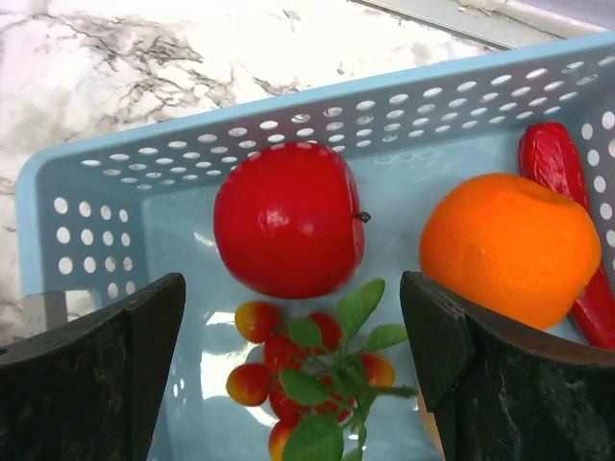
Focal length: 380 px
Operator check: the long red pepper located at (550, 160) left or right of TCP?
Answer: Right
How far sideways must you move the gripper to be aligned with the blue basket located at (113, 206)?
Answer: 0.11 metres left
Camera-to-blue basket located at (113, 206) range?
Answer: 0.22 metres
